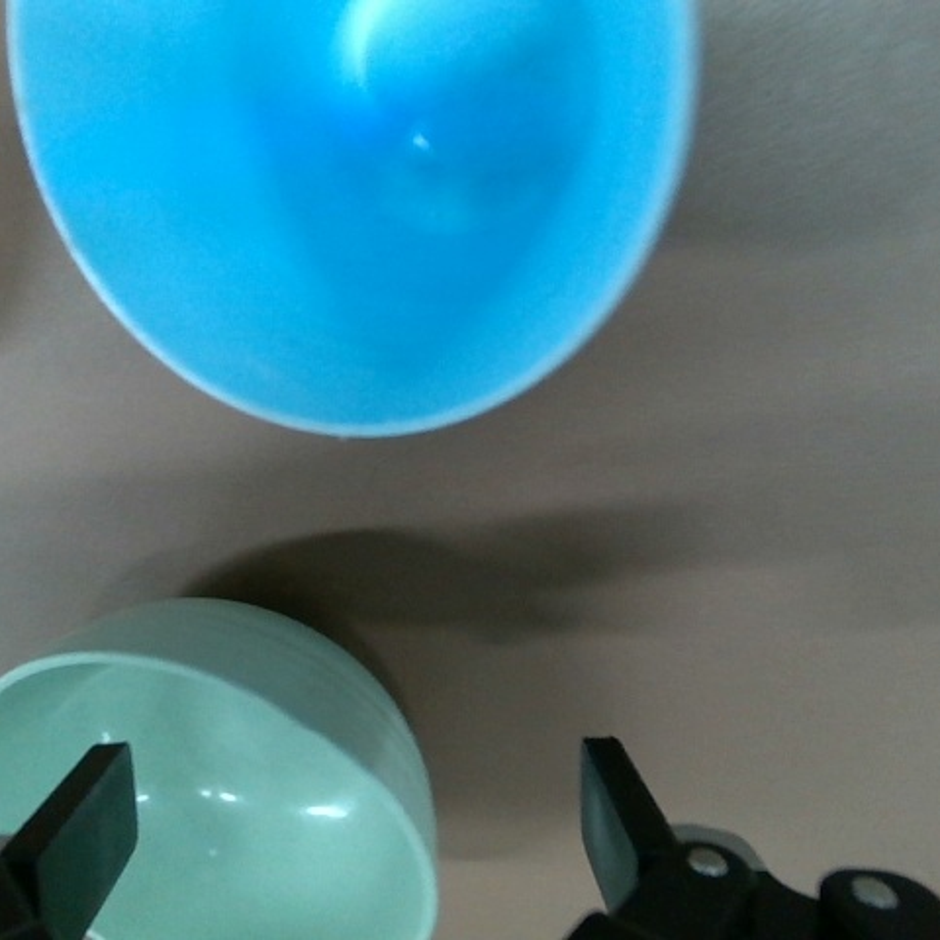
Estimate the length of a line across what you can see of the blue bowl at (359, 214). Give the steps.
Real size ≈ 7.7 cm
Edge pixels: (55, 218), (662, 218)
Size in pixels = 662 - 55 = 607 px
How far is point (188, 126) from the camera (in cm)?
12.4
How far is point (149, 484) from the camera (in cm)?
21.9
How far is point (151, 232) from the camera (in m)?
0.11
